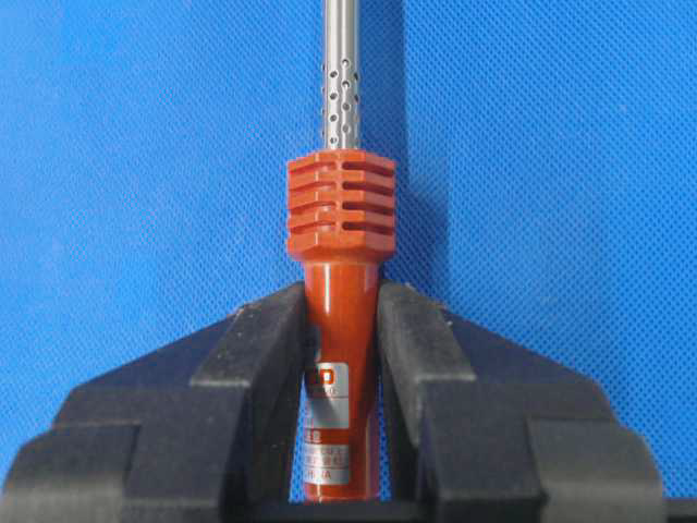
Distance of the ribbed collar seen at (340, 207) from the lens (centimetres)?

14.6

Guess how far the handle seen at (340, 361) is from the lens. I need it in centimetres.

14.6

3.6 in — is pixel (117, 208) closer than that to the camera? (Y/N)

N

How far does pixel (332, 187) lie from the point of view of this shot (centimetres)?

14.8

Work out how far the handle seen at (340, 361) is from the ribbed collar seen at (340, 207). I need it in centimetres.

3.2

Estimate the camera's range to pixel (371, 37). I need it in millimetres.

174

